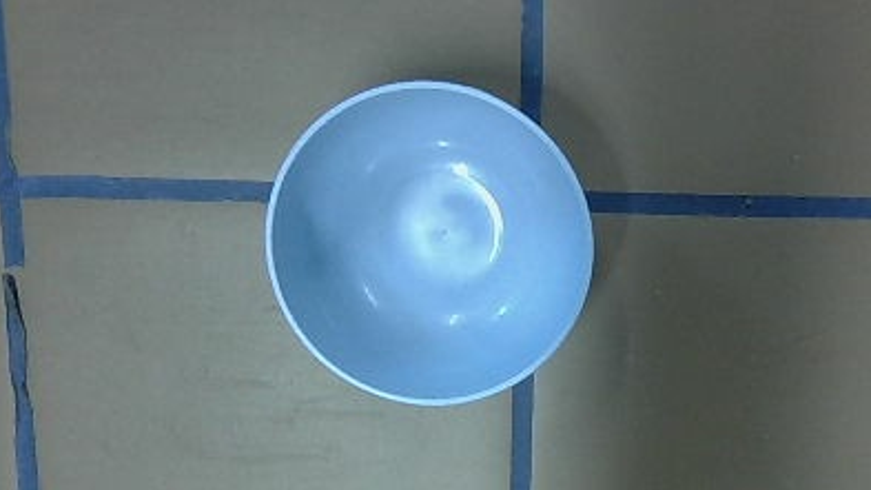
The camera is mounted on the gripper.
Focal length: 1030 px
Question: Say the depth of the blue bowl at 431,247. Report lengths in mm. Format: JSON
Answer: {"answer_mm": 479}

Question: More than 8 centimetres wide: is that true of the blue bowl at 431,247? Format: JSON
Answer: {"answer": true}

